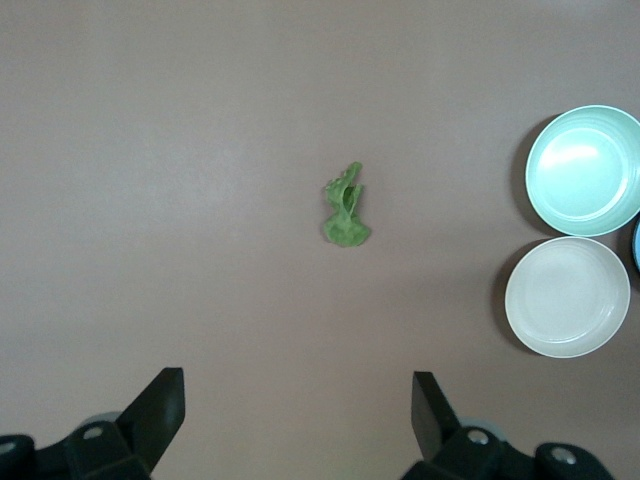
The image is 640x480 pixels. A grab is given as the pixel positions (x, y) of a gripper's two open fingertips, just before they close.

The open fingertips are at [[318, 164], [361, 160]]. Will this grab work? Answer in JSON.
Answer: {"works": false, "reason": "slips"}

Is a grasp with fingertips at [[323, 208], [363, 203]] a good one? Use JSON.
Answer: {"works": true}

